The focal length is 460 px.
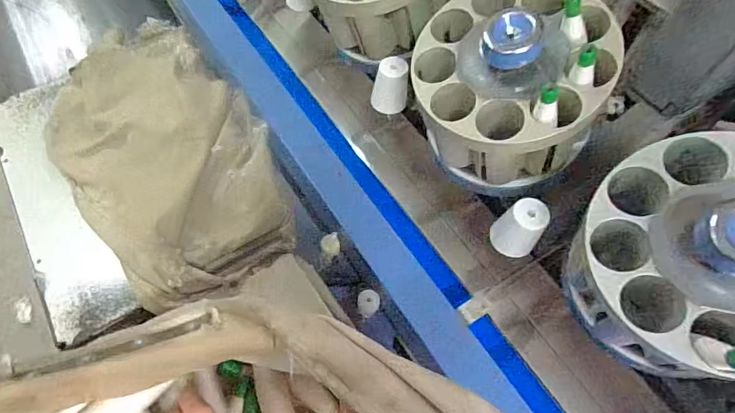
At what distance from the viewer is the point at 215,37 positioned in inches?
53.20

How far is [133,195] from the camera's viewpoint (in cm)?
74.0

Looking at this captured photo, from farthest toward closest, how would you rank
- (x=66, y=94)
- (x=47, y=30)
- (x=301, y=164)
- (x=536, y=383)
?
1. (x=47, y=30)
2. (x=301, y=164)
3. (x=536, y=383)
4. (x=66, y=94)

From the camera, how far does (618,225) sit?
52.3 cm

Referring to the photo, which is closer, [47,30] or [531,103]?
[531,103]

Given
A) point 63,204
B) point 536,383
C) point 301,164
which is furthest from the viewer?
point 301,164

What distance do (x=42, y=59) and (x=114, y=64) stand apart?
1.030 m

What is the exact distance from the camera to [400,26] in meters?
0.785

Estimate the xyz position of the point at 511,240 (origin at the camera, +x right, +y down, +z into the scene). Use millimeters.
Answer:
(198, 48, 664)

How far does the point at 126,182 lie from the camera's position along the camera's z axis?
753mm

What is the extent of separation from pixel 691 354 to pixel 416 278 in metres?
0.627

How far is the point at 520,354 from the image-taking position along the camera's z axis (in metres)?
1.123

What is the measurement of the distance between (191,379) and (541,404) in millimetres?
758

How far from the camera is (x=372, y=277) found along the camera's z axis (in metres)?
1.098

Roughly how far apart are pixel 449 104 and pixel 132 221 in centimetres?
52.2

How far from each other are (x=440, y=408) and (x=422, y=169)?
837mm

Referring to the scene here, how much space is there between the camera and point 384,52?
32.06 inches

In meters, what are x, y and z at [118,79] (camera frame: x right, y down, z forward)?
(-0.468, -0.238, 0.823)

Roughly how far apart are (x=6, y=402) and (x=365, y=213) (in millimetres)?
817

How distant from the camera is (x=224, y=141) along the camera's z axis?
0.760 m

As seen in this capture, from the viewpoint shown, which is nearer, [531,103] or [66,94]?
[531,103]

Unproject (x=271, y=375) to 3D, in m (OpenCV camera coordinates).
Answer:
(-0.114, 0.197, 0.525)

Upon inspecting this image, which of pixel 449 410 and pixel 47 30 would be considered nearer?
pixel 449 410
